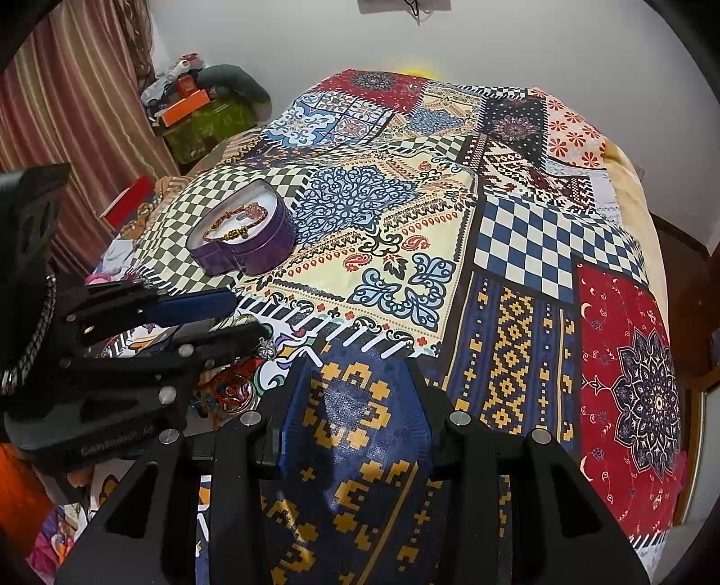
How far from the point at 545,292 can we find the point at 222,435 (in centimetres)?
19.6

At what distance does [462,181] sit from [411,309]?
0.13 m

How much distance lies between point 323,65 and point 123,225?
4.080 ft

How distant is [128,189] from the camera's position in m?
0.86

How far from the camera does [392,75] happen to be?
526 mm

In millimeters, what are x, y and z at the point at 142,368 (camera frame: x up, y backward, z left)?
(-28, -87, 84)

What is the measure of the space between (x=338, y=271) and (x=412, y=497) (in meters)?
0.13

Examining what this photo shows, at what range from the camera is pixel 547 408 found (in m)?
0.11

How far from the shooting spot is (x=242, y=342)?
13.6 cm

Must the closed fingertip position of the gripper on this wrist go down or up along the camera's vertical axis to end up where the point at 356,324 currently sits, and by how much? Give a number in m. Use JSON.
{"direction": "up", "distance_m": 0.023}

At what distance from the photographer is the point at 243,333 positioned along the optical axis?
0.14m

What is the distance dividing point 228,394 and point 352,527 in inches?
3.48

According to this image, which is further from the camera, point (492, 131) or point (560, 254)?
point (492, 131)

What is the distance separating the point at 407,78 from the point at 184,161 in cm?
152.9

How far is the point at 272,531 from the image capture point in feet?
0.26

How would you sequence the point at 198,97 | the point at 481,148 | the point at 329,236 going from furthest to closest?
the point at 198,97 → the point at 481,148 → the point at 329,236

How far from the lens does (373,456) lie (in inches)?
4.00

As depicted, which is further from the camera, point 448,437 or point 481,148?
point 481,148

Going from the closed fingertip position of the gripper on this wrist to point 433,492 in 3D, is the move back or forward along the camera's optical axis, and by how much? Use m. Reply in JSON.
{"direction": "back", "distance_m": 0.039}

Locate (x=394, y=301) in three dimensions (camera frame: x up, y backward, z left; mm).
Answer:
(-2, -153, -25)

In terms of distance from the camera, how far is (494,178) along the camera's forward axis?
0.904 feet

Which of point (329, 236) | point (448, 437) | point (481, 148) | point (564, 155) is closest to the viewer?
point (448, 437)

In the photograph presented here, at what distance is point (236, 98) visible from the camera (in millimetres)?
1231

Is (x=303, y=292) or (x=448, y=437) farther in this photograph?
(x=303, y=292)

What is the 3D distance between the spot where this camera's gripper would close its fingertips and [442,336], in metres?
0.05

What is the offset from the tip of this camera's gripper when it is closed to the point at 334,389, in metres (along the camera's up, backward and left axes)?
(-0.006, 0.005, 0.009)

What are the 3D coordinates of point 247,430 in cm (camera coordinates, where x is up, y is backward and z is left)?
(-3.7, -6.8, 2.9)
